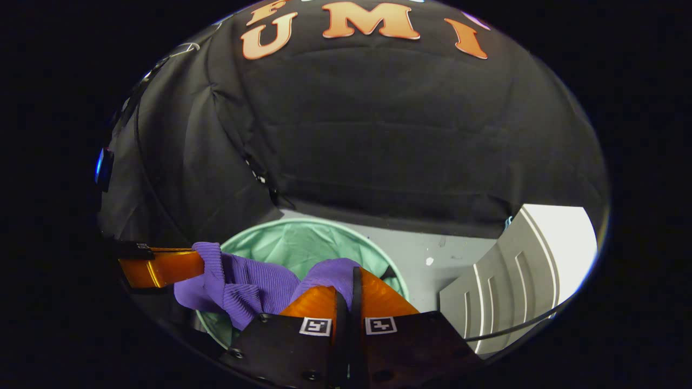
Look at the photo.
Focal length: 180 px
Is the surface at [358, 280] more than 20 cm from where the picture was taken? nope
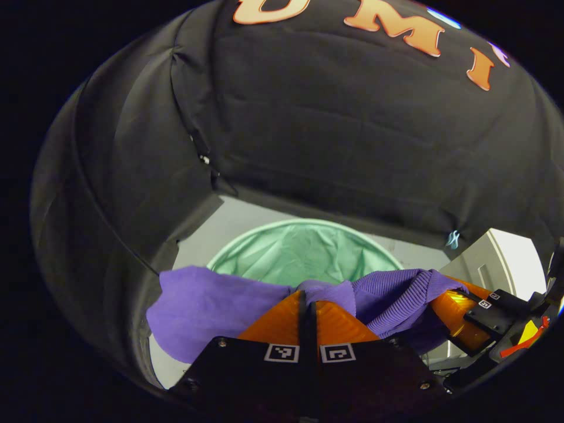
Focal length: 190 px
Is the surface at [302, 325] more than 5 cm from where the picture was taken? yep
